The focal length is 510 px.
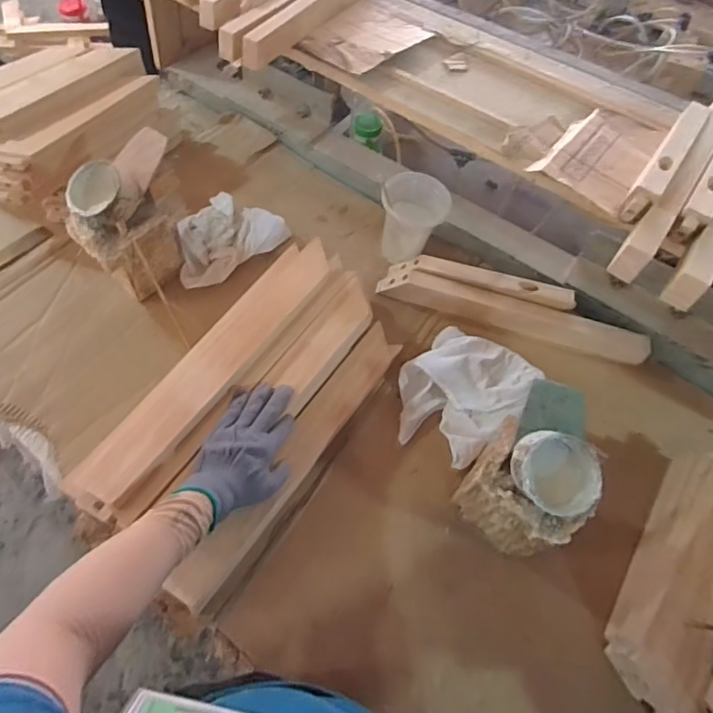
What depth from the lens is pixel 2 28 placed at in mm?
1986

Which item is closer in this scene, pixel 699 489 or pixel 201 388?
pixel 201 388

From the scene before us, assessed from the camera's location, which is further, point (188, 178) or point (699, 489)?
point (188, 178)

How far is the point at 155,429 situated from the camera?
61.2cm

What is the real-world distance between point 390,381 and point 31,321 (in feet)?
1.886

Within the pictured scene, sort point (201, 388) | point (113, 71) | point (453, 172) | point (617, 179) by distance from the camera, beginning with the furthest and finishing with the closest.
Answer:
point (453, 172), point (113, 71), point (617, 179), point (201, 388)

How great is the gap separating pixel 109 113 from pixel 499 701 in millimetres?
1030

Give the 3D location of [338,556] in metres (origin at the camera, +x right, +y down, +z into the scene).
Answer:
(-0.027, 0.251, 0.714)

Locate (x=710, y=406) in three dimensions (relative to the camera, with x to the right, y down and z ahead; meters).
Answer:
(0.586, 0.073, 0.914)

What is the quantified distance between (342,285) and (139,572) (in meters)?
0.445

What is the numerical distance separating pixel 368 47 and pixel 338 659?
2.996 feet

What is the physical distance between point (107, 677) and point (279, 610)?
864 mm

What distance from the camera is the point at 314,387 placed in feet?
2.409

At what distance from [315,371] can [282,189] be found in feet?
1.543

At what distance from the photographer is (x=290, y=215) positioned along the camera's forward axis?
38.50 inches

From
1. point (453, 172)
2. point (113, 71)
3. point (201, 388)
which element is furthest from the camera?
point (453, 172)

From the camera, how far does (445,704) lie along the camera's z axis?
669 mm

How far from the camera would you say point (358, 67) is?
789 mm

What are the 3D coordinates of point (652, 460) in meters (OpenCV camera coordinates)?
(0.447, 0.149, 0.846)

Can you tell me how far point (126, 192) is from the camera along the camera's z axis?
67.7 cm

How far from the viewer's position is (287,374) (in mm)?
696

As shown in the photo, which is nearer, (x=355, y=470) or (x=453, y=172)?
(x=355, y=470)

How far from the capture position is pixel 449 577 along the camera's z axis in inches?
28.38
